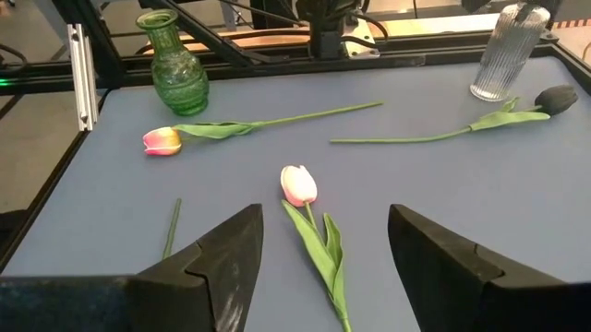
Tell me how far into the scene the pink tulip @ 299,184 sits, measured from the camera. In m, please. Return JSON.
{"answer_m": 0.318}

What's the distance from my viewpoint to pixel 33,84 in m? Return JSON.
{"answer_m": 0.505}

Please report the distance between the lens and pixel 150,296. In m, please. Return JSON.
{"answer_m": 0.039}

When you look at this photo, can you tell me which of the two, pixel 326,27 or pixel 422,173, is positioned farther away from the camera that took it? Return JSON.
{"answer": "pixel 326,27"}

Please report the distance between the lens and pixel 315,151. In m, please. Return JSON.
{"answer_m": 0.380}

